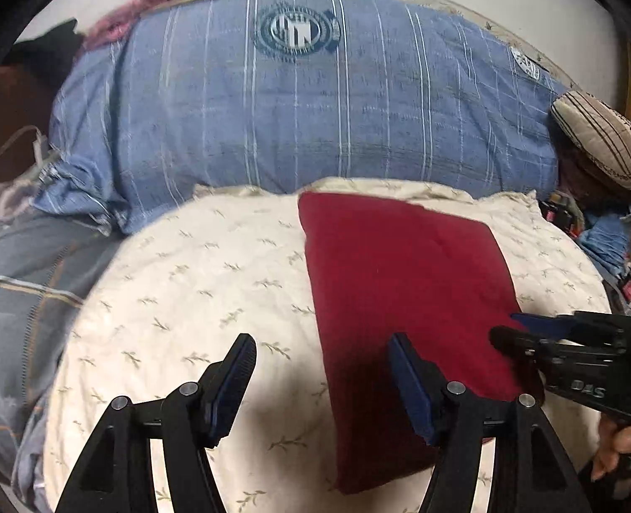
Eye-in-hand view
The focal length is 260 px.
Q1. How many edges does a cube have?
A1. A cube has twelve edges.

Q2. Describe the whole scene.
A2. Black gripper jaws with blue pads reach in from the bottom and right towards a red cloth on a round, cream surface with a small sprig pattern. Behind it is a large bundle of blue fabric with pale lines, and other fabric items are piled at the sides. Part of a person's hand shows at the lower right.

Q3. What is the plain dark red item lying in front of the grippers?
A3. It is a piece of dark red cloth, laid out in a neat rectangle.

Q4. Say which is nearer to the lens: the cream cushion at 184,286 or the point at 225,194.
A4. The cream cushion at 184,286

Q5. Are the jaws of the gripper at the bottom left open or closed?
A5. Open

